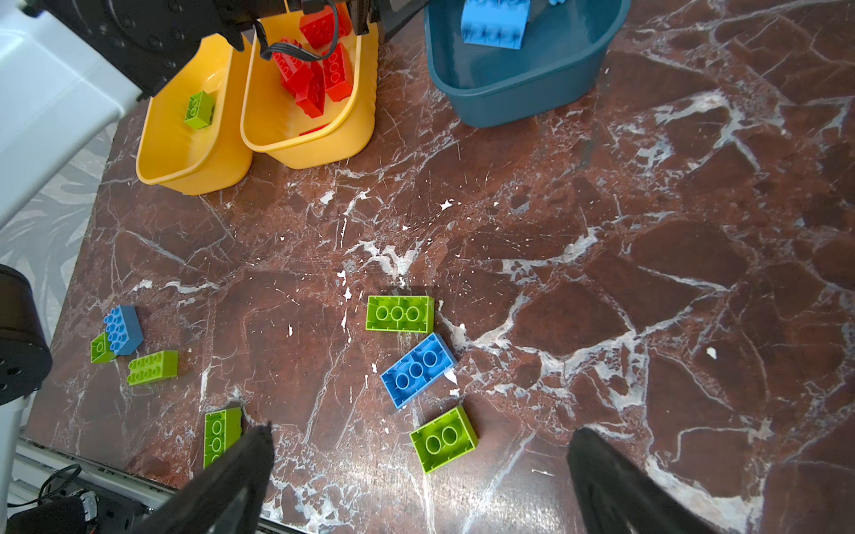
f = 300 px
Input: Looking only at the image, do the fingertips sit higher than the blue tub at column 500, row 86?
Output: No.
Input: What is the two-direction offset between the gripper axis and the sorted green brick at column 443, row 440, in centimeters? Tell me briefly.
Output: Go 2.5 centimeters to the right and 14.2 centimeters down.
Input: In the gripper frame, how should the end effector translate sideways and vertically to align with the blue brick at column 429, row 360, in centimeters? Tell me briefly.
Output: Shift 1.4 centimeters to the right and 10.5 centimeters down.
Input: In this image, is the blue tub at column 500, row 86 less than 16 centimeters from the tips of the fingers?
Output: No.
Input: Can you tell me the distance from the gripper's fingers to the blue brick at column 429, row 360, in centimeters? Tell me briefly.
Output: Close to 18.1 centimeters.
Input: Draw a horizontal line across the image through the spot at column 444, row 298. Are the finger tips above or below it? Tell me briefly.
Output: The finger tips appear below the spot at column 444, row 298 in the image.
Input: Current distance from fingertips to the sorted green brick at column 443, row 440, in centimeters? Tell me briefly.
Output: Estimated at 17.5 centimeters.
